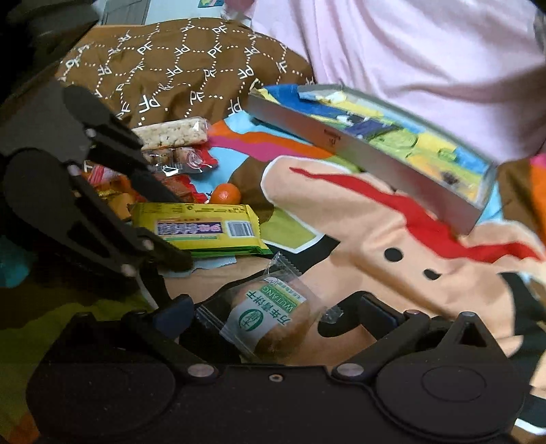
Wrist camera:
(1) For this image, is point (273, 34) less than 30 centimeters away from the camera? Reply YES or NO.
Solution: NO
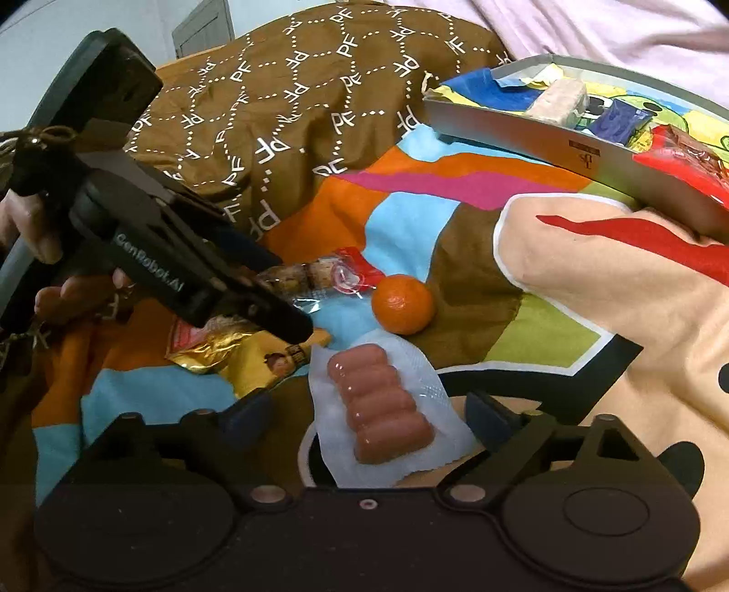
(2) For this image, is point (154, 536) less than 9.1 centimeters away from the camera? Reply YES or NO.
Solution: YES
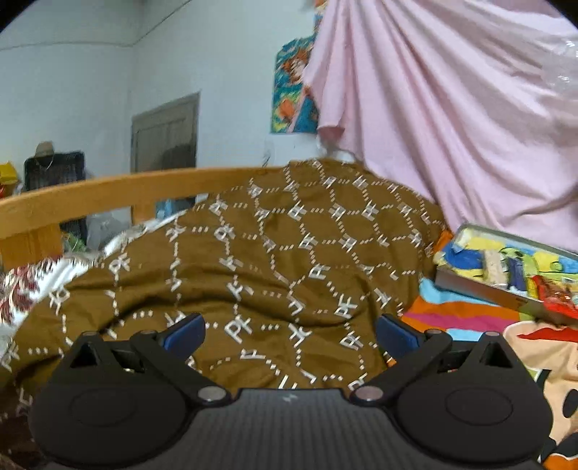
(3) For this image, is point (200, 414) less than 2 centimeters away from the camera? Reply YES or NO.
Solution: NO
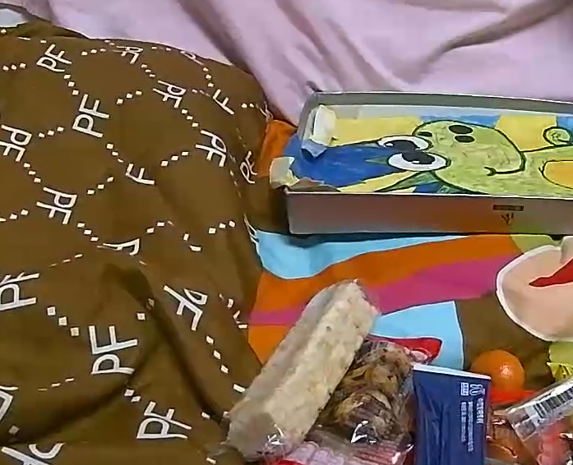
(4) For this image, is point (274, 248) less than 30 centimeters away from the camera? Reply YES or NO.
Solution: NO
